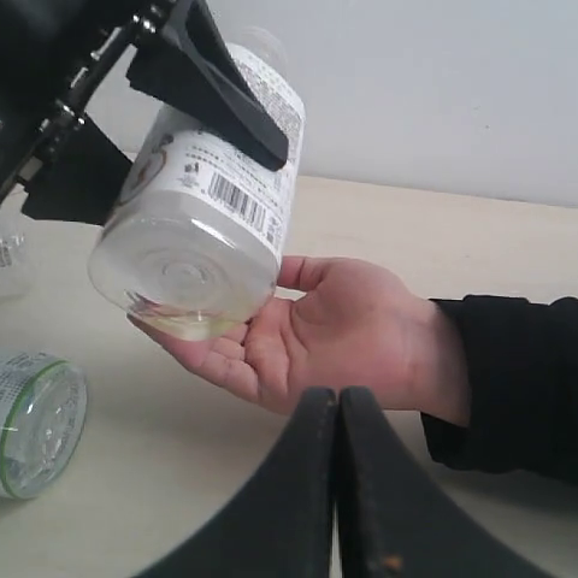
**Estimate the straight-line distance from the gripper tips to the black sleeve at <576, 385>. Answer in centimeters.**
about 17.8 centimeters

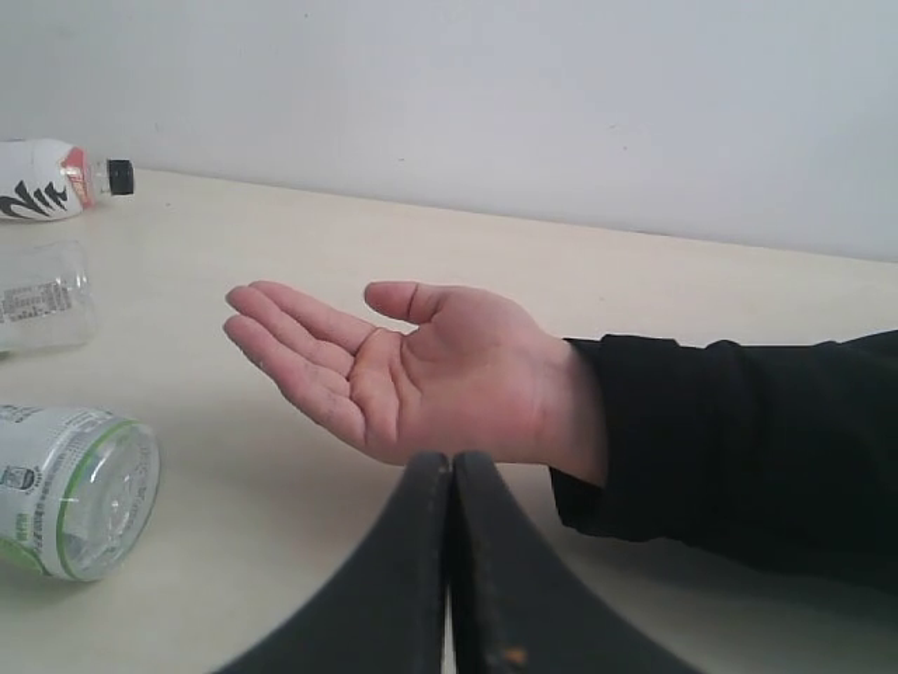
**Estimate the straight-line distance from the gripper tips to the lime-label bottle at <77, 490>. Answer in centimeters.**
about 20.9 centimeters

